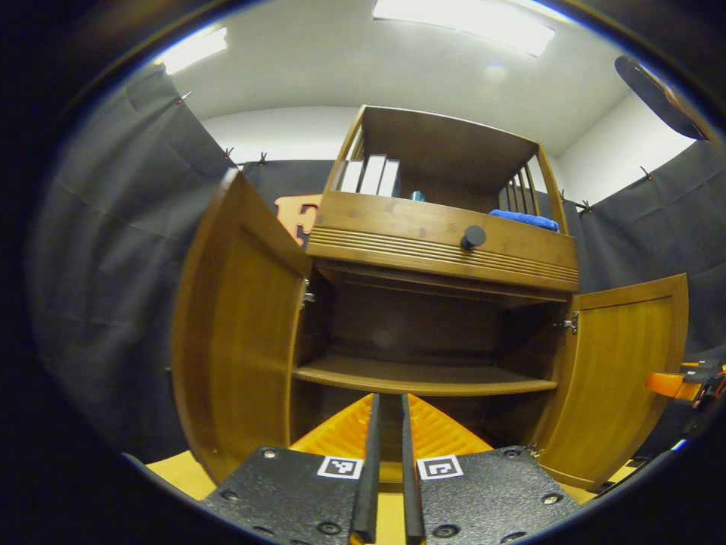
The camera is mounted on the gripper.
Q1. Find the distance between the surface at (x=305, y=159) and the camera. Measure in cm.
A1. 113.7

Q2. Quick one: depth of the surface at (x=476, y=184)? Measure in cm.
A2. 84.1

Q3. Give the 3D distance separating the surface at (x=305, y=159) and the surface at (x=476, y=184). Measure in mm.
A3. 867

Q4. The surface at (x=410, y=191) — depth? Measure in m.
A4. 0.888

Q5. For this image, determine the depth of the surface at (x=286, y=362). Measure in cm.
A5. 35.2

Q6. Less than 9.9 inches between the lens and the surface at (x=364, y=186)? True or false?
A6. false

